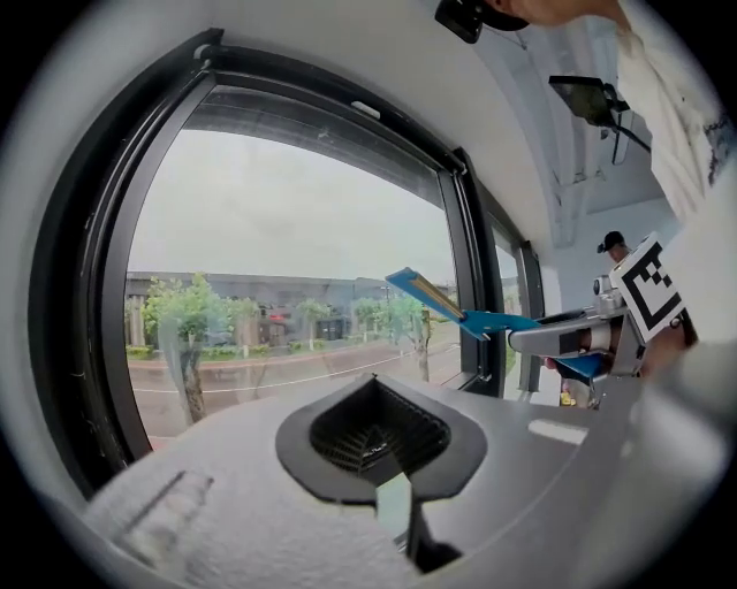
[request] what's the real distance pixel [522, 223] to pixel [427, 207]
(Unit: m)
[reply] I'd say 1.235 metres.
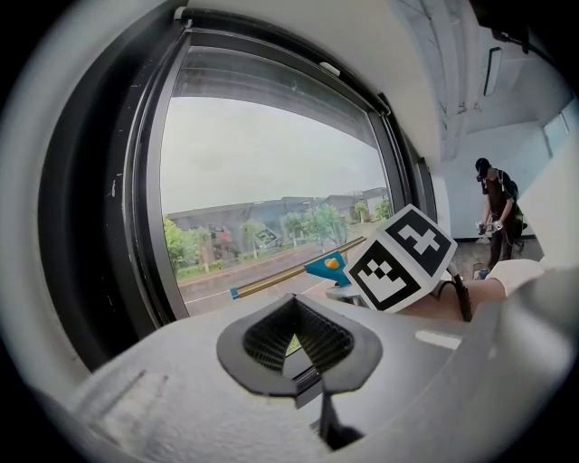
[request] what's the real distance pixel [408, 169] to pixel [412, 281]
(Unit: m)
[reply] I'd say 0.653 metres.
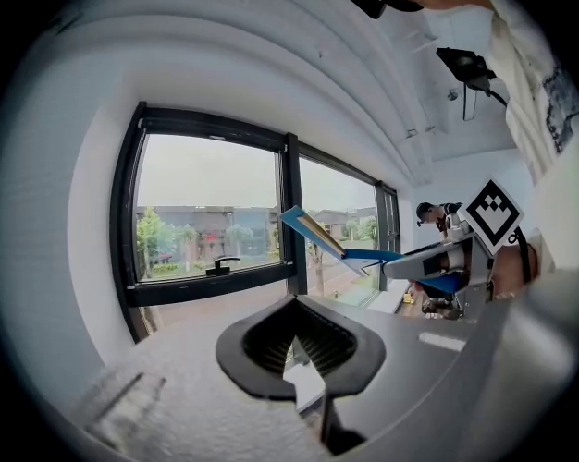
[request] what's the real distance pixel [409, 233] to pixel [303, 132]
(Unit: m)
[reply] I'd say 2.671 metres.
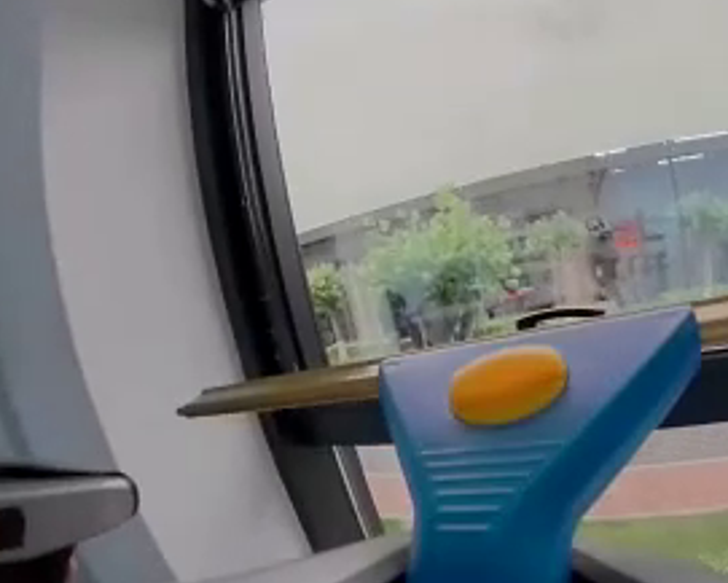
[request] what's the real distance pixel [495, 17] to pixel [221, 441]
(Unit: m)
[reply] I'd say 0.772 metres.
